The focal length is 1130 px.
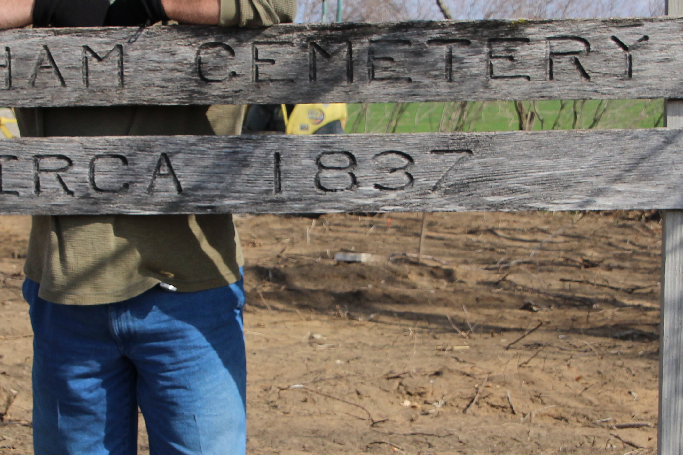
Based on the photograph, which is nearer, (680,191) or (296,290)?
(680,191)

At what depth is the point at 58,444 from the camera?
115 inches

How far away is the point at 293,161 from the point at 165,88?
0.36 meters

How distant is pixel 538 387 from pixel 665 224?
12.3ft

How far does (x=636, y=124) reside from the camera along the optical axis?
18.5 meters

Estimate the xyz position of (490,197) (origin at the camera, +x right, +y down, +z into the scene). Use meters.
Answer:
(0.35, -0.07, 2.74)

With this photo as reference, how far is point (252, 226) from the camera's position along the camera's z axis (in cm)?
1197

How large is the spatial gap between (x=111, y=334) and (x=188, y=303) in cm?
21

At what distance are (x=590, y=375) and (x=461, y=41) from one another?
14.2 ft

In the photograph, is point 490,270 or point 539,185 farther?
point 490,270

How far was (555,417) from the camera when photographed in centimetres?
601

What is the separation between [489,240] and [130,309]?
835cm

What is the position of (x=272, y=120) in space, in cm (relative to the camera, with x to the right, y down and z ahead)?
(-69, -107, 1124)

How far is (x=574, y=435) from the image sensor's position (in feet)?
18.4

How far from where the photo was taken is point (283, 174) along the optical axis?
275 cm

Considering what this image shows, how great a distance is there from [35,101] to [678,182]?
155 cm

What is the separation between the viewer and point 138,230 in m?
2.82

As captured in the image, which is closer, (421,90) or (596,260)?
(421,90)

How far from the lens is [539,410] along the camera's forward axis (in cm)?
611

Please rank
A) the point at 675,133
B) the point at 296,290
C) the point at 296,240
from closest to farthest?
the point at 675,133 < the point at 296,290 < the point at 296,240

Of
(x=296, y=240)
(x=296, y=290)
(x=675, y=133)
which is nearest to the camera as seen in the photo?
(x=675, y=133)

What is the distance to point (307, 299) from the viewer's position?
8434mm

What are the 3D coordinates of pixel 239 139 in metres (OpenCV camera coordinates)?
(-0.25, -0.22, 2.75)
